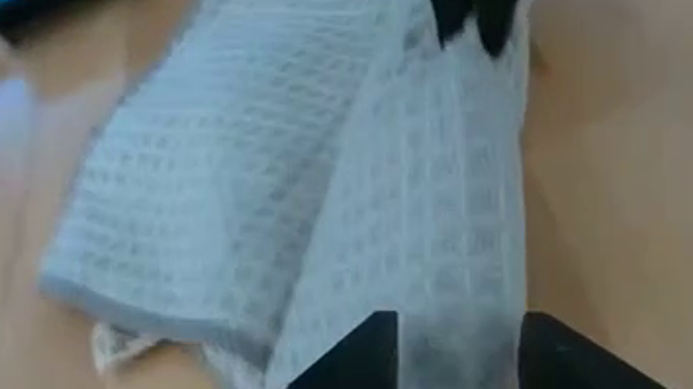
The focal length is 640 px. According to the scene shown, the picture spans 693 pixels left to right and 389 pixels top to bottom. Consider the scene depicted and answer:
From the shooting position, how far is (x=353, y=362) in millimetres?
81

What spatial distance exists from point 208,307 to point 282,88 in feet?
0.27

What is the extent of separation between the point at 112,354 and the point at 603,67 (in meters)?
0.18

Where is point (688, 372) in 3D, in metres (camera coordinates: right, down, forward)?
(0.078, 0.040, 0.135)

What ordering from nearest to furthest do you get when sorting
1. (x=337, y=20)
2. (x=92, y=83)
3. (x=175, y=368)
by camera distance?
(x=175, y=368)
(x=337, y=20)
(x=92, y=83)

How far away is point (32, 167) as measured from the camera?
11.63 inches

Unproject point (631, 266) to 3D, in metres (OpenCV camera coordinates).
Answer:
(0.072, 0.018, 0.154)

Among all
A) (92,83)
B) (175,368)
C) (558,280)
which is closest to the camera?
(558,280)

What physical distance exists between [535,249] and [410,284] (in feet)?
0.20

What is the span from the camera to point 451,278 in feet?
0.39

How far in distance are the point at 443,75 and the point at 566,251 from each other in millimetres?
60

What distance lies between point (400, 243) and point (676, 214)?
79 millimetres

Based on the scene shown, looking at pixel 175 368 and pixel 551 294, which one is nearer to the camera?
pixel 551 294

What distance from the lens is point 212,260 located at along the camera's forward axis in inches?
7.57

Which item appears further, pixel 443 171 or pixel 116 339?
pixel 116 339

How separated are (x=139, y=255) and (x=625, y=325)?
14.6 cm

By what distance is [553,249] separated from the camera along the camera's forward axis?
0.546ft

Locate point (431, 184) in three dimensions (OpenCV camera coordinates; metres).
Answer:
(0.018, -0.002, 0.131)

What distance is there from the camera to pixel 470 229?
0.12 m

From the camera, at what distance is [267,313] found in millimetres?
177

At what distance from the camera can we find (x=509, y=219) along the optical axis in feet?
0.41

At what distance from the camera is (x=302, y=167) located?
0.668ft

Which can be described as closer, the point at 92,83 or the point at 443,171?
the point at 443,171
